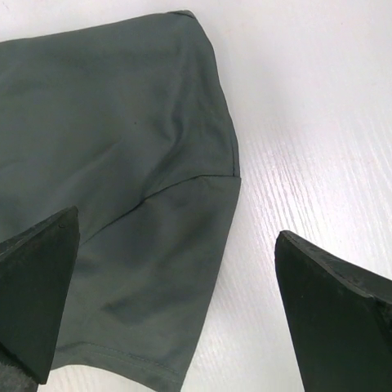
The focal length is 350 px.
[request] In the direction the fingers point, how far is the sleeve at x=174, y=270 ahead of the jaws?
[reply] ~1.5 inches.
